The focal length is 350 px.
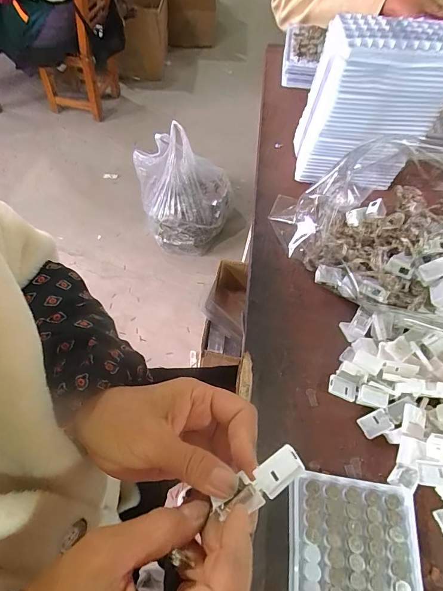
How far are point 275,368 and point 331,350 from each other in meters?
0.07

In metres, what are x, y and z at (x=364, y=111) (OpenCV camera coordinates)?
(0.159, -0.209, 0.438)

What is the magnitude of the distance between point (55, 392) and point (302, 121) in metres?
0.50

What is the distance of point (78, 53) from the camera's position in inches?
58.79

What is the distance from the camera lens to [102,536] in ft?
0.53

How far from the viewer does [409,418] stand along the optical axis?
0.34 meters

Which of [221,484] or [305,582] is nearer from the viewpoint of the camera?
[221,484]

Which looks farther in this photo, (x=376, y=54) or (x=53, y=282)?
(x=376, y=54)

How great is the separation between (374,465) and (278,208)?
31.4 cm

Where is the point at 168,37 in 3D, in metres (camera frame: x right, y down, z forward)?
(-0.321, -1.461, 2.062)

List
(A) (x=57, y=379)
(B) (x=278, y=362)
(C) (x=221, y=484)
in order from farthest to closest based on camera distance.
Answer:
(B) (x=278, y=362) > (A) (x=57, y=379) > (C) (x=221, y=484)

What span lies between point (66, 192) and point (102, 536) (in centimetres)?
159.0

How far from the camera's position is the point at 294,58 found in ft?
2.04

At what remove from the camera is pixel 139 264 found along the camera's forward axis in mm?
1284

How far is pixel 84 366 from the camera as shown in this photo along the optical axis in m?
0.23

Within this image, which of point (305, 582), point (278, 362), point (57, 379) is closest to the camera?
point (57, 379)

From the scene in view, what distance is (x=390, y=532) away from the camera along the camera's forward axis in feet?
0.94

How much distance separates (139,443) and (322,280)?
0.30 metres

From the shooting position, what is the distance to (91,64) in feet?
5.14

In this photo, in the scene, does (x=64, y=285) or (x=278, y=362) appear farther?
(x=278, y=362)

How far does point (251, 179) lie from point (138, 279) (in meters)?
0.73

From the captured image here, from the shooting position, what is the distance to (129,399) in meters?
0.22

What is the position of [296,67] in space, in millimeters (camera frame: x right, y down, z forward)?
(118, -376, 624)
